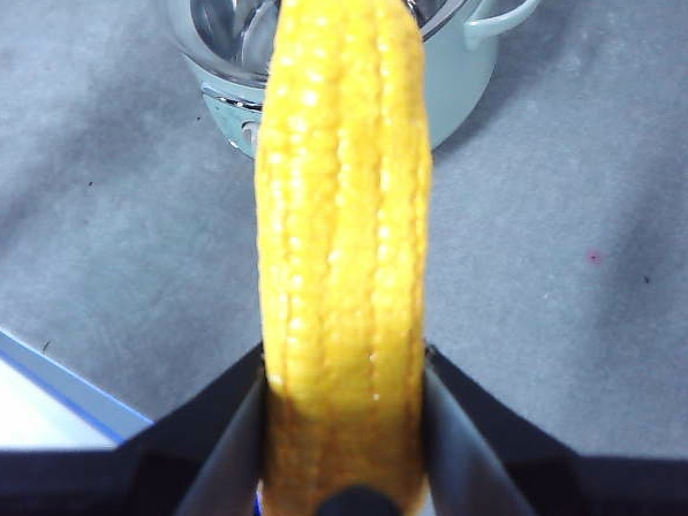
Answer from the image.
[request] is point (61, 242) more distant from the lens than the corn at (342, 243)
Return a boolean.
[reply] True
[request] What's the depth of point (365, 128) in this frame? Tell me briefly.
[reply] Maybe 0.096 m.
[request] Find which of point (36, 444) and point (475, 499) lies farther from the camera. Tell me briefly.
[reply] Probably point (36, 444).
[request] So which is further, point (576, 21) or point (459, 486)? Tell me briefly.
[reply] I'd go with point (576, 21).
